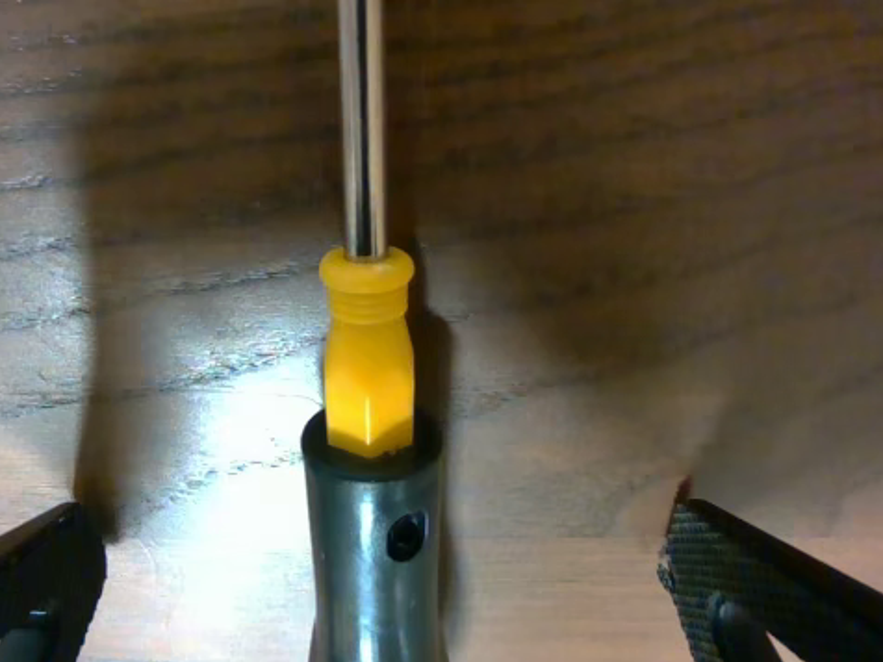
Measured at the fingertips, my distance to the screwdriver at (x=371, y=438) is 3cm.
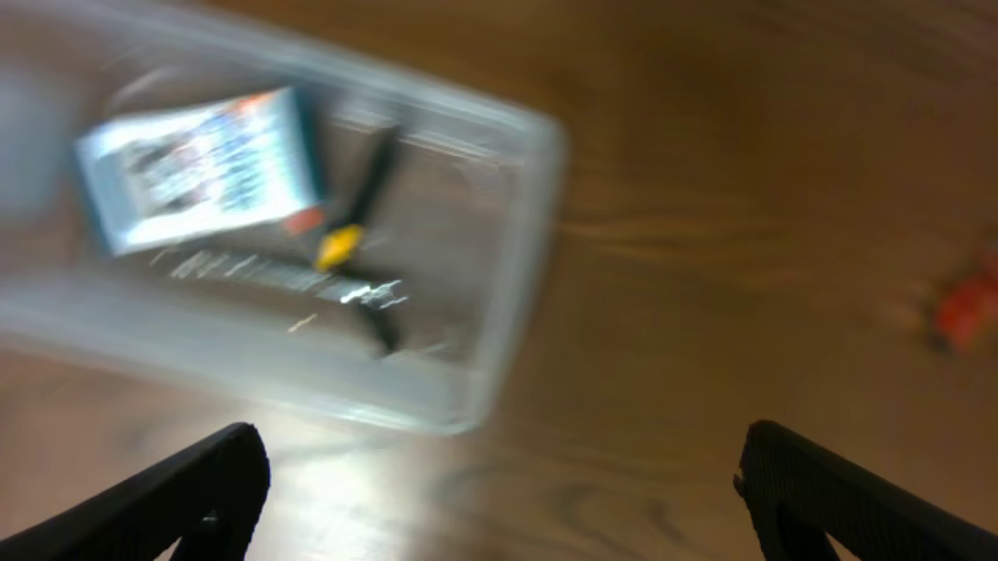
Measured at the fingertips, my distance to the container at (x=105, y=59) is 42cm.
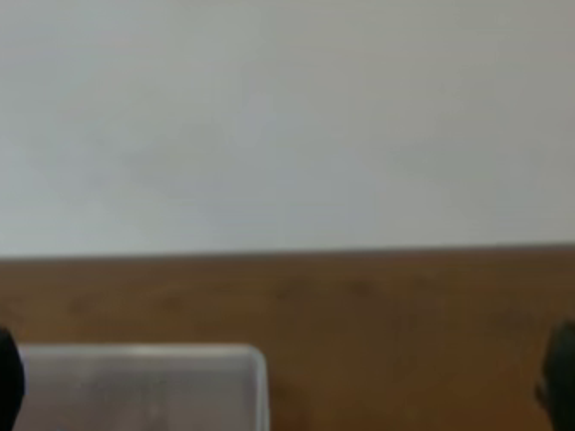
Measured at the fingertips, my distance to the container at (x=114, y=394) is 40cm.
